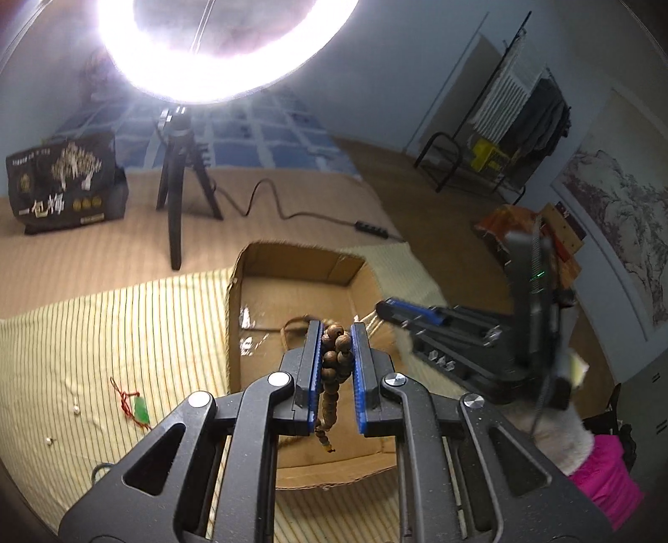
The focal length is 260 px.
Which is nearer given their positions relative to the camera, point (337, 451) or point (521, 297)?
point (521, 297)

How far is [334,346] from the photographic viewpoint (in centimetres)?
11.3

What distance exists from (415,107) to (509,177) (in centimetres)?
114.9

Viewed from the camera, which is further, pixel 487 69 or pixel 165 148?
pixel 487 69

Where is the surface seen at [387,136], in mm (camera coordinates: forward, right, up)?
(1795, 420, 1053)

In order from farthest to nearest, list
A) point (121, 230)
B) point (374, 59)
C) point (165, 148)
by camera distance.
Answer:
point (374, 59) > point (165, 148) > point (121, 230)

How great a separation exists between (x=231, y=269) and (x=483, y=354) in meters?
0.307

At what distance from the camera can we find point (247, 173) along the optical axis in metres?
0.478

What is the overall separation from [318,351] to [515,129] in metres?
2.339

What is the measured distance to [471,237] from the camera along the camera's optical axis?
58.11 inches

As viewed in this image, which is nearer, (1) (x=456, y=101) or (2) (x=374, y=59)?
(2) (x=374, y=59)

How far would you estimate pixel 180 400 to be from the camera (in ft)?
0.683

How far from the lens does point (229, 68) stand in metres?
0.171

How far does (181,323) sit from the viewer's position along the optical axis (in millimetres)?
259

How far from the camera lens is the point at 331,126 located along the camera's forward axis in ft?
5.225

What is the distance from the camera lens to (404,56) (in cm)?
124.6

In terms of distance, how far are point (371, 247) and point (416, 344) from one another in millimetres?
314

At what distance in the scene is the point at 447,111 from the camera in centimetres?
169.6

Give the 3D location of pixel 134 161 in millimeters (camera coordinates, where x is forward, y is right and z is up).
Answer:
(395, -432, 233)

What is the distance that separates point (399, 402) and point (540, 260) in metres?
0.109

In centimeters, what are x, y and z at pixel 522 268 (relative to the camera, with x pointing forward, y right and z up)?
(11.6, 10.5, 0.1)

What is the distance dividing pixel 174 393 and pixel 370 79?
185.4 centimetres

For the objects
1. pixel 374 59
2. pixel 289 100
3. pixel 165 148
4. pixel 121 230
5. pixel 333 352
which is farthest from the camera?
pixel 374 59
